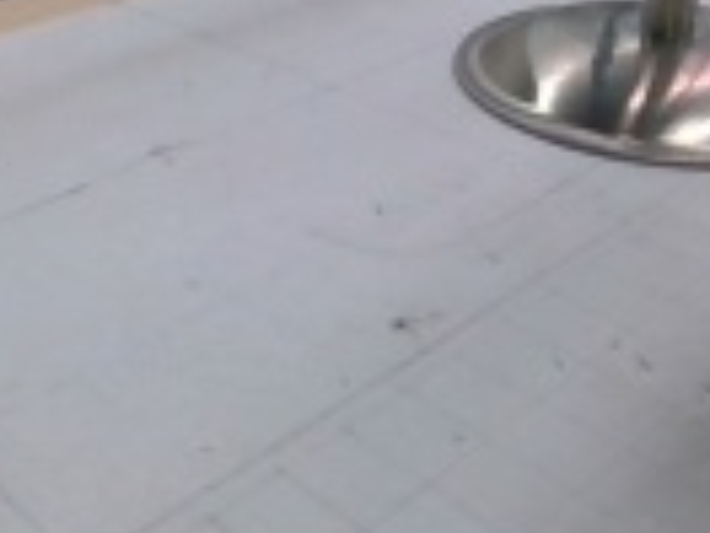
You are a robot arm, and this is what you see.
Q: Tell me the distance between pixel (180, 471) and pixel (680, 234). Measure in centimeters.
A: roughly 16.8 cm
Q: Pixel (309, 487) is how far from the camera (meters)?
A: Its depth is about 0.248 m.
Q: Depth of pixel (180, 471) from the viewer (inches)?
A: 9.9 in, roughly.
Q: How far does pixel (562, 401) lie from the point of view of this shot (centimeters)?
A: Pixel (562, 401) sits about 27.5 cm away.
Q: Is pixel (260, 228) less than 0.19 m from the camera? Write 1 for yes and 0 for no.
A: 0
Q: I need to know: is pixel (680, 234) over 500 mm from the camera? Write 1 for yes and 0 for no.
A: 0
